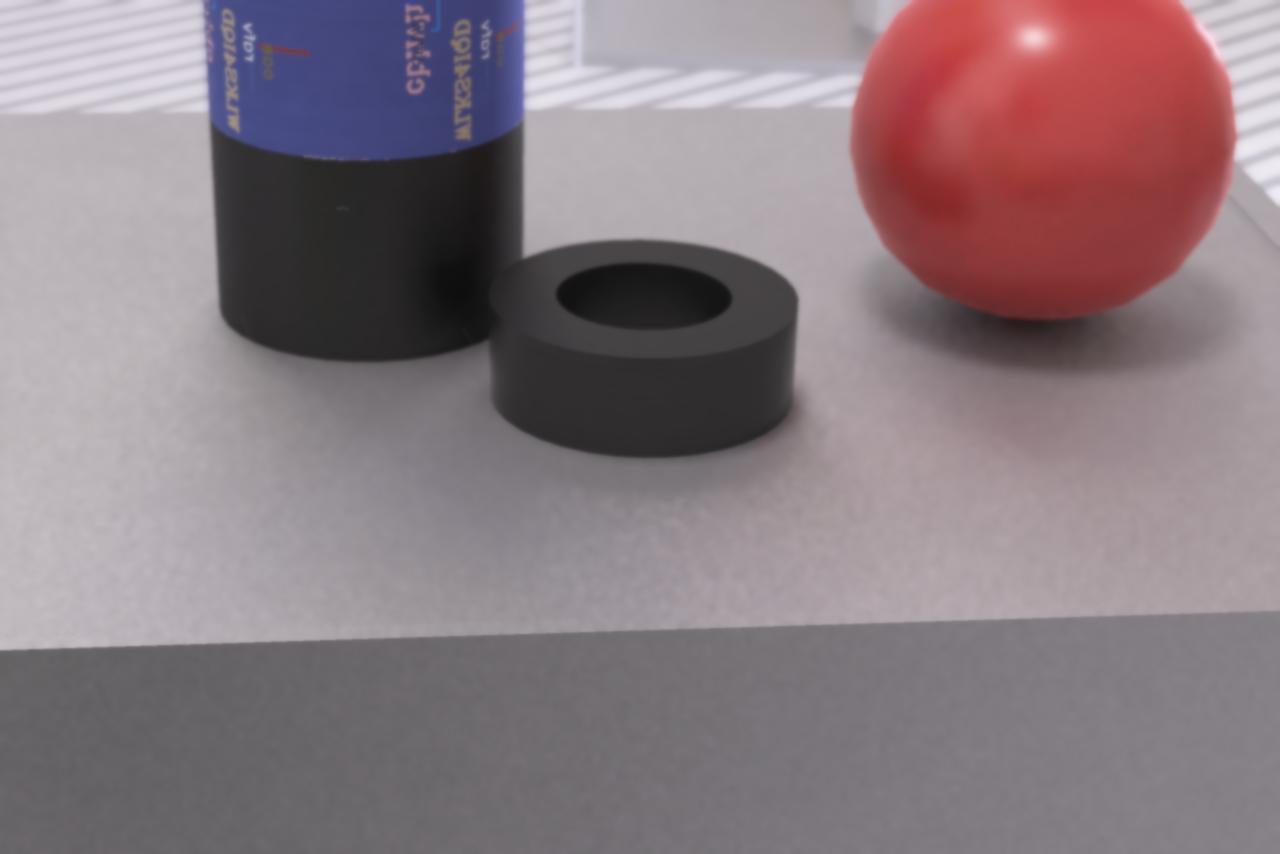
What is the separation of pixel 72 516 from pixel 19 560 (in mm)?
16

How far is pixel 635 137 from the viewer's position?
0.578 m

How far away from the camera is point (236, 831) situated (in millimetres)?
377

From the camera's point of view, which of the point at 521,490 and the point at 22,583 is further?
the point at 521,490

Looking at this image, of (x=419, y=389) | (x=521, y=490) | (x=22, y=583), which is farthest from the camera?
(x=419, y=389)

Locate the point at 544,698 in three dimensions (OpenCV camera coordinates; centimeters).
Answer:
(-1.5, 4.2, 37.3)

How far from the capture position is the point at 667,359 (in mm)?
415

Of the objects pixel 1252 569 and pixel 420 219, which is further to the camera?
pixel 420 219

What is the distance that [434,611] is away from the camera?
1.223 feet

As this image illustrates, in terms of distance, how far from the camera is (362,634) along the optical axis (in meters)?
0.366

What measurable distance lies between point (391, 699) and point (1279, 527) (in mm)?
151

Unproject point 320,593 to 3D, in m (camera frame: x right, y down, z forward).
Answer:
(-0.049, 0.026, 0.377)

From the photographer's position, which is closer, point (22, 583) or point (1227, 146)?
point (22, 583)

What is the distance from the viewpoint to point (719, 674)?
1.227 ft

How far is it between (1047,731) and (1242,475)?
6.8 centimetres

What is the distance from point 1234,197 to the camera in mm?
549

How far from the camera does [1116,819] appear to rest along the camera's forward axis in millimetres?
394

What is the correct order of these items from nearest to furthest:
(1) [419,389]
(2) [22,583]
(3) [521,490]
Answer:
(2) [22,583], (3) [521,490], (1) [419,389]

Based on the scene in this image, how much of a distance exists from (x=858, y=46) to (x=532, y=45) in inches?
13.03

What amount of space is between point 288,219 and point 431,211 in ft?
0.086

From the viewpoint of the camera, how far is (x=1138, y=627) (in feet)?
1.242

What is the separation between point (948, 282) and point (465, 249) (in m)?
0.093

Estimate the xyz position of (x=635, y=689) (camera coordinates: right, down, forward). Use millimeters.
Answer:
(-1, 40, 374)
